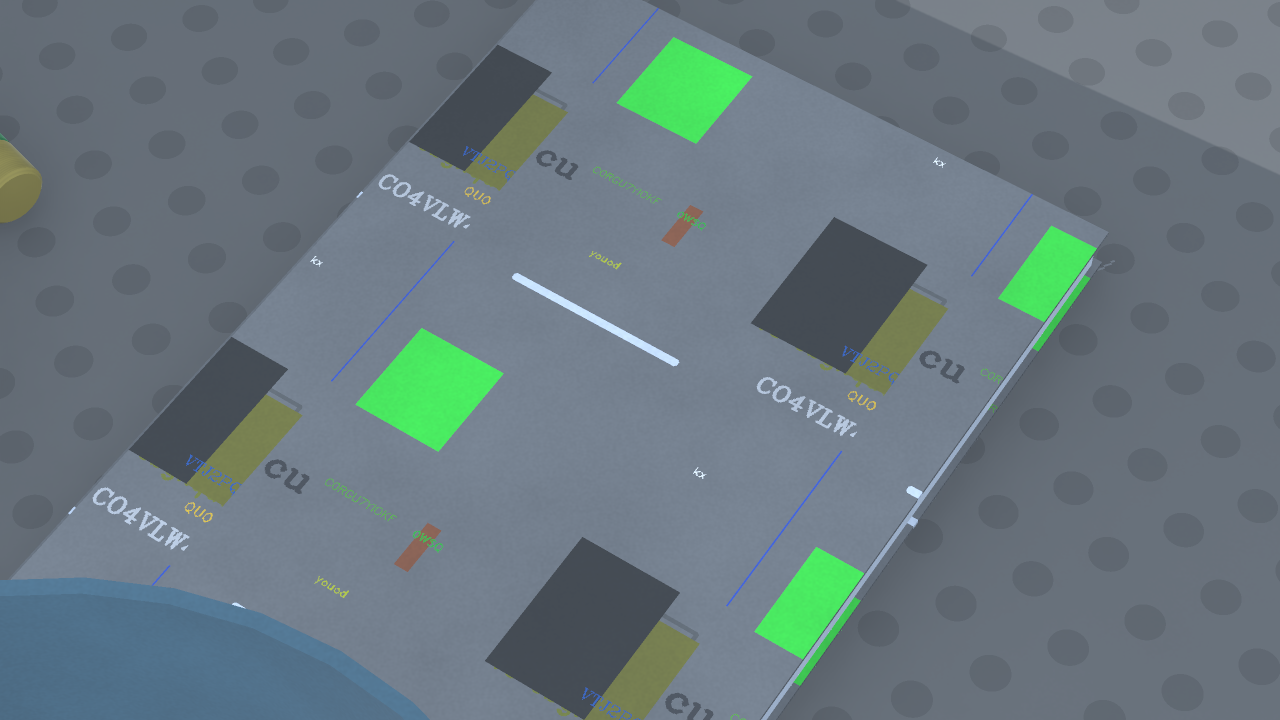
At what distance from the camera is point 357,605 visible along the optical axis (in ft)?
1.84

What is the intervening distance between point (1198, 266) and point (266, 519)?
20.6 centimetres

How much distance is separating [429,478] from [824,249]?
9.9 centimetres

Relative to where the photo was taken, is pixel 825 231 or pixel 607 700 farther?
pixel 825 231

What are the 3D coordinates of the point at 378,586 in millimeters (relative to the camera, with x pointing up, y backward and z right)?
(-44, -565, -50)

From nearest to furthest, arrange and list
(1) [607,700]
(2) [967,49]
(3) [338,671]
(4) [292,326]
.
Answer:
(3) [338,671] → (1) [607,700] → (4) [292,326] → (2) [967,49]

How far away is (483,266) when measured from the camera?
1.998 feet

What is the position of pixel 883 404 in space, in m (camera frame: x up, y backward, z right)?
(-0.009, -0.590, 0.049)

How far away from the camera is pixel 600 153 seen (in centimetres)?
62.6

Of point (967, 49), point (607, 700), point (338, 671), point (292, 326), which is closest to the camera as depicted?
point (338, 671)

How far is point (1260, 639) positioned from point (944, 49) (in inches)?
6.33

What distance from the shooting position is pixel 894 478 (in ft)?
1.90

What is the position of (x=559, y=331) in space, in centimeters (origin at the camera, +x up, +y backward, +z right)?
(0.6, -60.0, -1.6)

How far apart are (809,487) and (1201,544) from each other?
80 millimetres

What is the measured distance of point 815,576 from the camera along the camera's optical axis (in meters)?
0.57

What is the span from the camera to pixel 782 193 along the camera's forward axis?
620 mm

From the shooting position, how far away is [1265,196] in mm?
635

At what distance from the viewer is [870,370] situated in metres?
0.59

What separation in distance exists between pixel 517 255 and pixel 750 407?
6.1 centimetres

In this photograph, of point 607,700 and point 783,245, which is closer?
point 607,700

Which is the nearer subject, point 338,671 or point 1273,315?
point 338,671

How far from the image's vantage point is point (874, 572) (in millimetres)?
579
